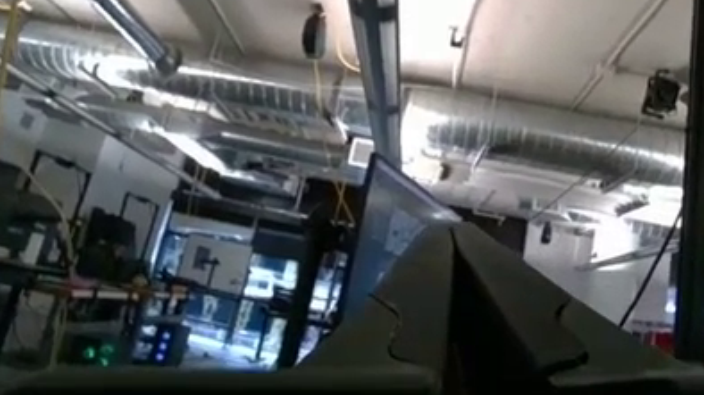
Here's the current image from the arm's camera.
Query: Measure the straight-line distance from the spot at 295,34 to the spot at 626,54. I need it in centimetres. Number only.
Result: 216
Query: Let me check the distance from the spot at 117,292 to the spot at 310,58. I need it in centimetres. Number only.
Result: 276
Query: So how far away from us is the spot at 419,72 in this picture? I need it in centimetres. Number only.
Result: 408
Query: Measure the straight-line distance from the spot at 231,127 to the spot at 419,72. I need it in centimetres. Number only.
Result: 195
Query: How far away does the spot at 626,54 sit from the point where this was shot? I need it in centimetres. Number only.
Result: 328
Query: which is deeper the spot at 97,22 or the spot at 231,127
Result: spot at 231,127
